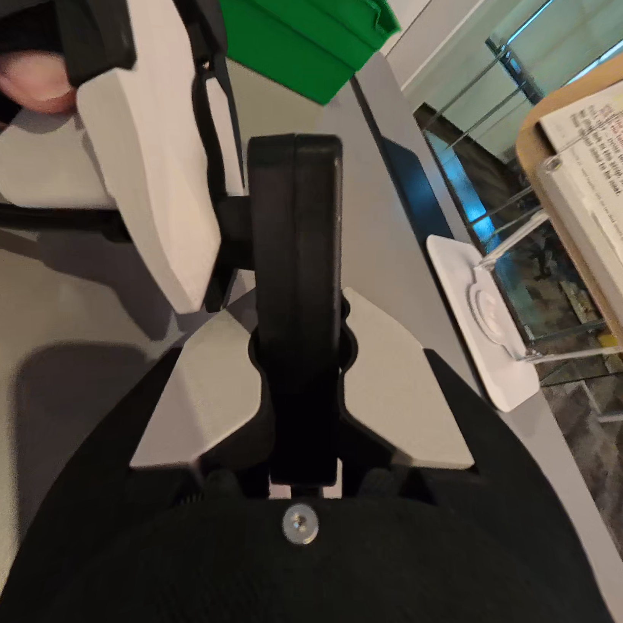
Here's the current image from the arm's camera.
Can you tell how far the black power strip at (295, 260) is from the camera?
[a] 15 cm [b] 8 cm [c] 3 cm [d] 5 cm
b

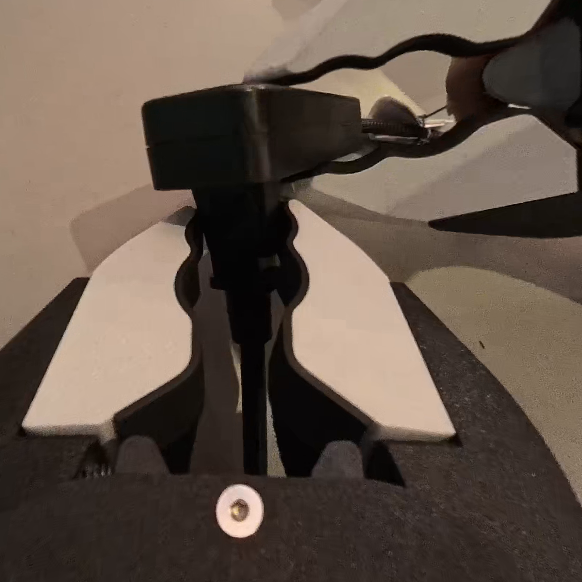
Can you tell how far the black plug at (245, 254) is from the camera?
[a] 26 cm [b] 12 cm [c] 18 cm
b

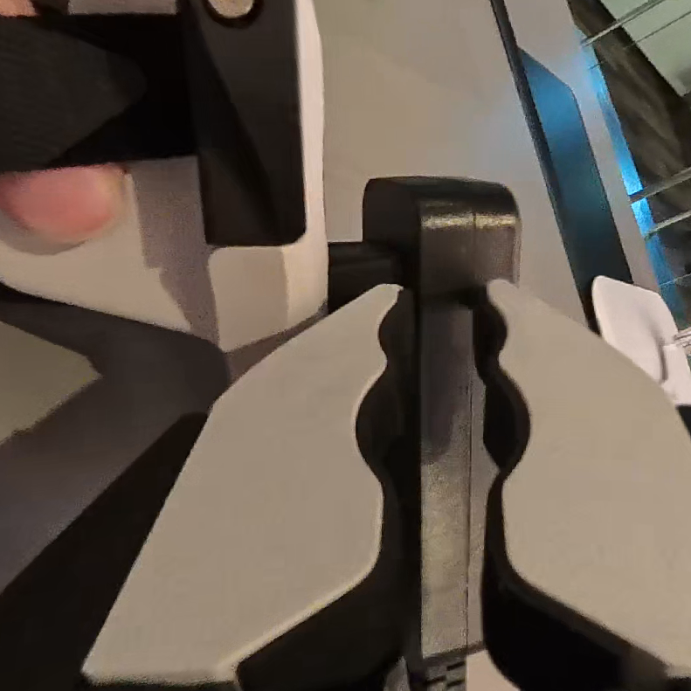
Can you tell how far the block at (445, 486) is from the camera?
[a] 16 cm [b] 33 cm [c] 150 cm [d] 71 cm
a

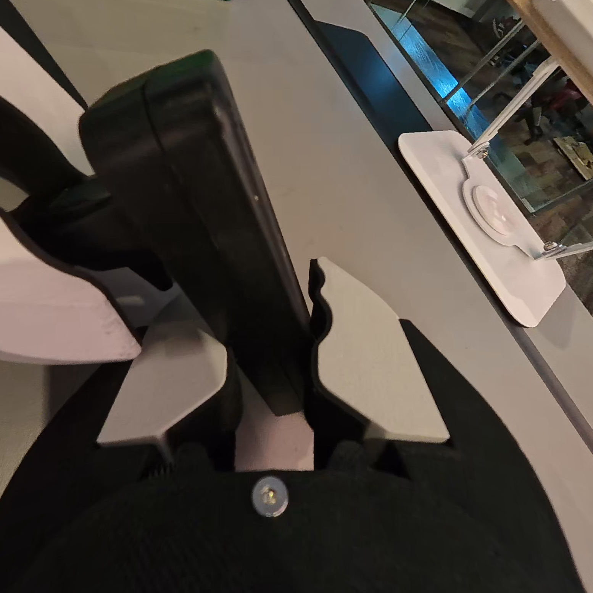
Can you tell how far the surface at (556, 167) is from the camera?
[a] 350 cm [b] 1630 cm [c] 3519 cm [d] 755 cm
a

